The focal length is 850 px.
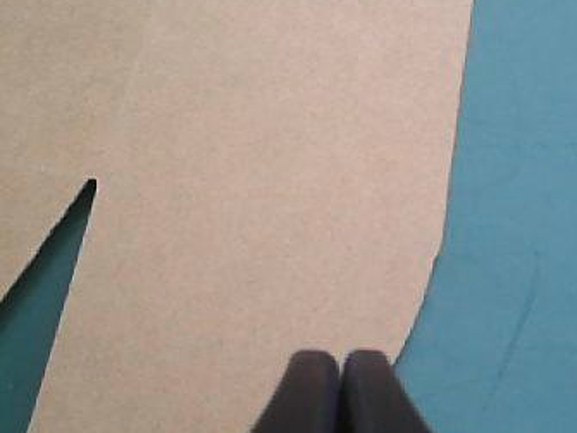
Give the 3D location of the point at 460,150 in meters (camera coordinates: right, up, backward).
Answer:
(0.051, 0.019, -0.249)

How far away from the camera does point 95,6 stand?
0.850 feet

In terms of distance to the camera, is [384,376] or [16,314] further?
[16,314]

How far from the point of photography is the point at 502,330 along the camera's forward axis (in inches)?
8.99

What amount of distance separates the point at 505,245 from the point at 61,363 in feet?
0.406

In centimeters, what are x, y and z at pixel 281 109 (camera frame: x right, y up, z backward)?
(-0.2, 3.2, -25.0)

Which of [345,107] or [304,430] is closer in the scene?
[304,430]

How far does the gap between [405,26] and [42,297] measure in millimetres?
133

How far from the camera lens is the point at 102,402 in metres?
0.220

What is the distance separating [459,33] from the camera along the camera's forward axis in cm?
26.2

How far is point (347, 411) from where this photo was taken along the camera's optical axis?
100 millimetres

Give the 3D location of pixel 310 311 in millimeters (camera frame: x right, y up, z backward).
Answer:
(6, -25, -228)

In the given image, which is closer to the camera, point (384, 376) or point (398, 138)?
point (384, 376)

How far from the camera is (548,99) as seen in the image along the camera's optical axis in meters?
0.256

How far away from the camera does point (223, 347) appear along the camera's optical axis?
0.736ft

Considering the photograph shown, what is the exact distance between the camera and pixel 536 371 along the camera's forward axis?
0.224m

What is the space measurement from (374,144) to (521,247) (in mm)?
51

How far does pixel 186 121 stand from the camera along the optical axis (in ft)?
0.810

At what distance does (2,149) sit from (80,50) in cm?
3.7
